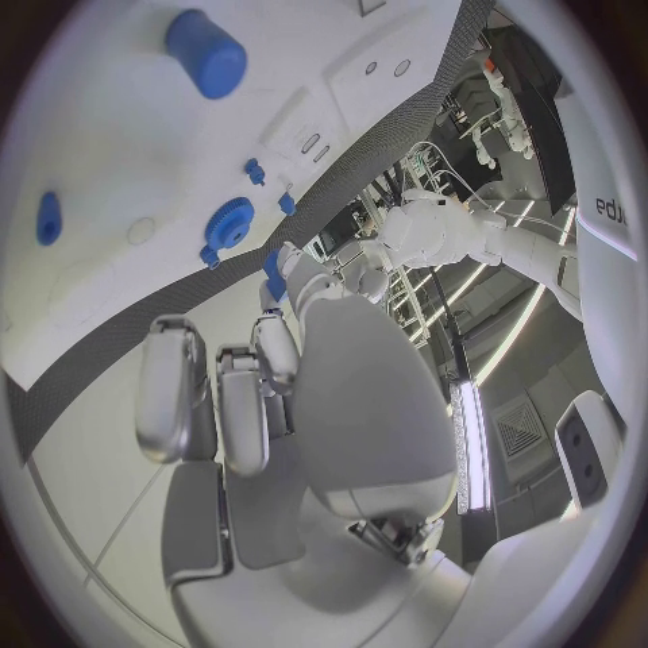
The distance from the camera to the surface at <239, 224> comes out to 7 inches.
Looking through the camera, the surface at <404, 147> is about 16 inches away.
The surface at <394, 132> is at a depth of 11 inches.
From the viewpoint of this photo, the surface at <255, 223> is 10 inches away.
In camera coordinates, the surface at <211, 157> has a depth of 4 inches.
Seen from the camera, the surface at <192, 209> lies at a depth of 5 inches.
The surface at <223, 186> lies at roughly 5 inches from the camera.
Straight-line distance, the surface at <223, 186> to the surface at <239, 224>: 2 inches.
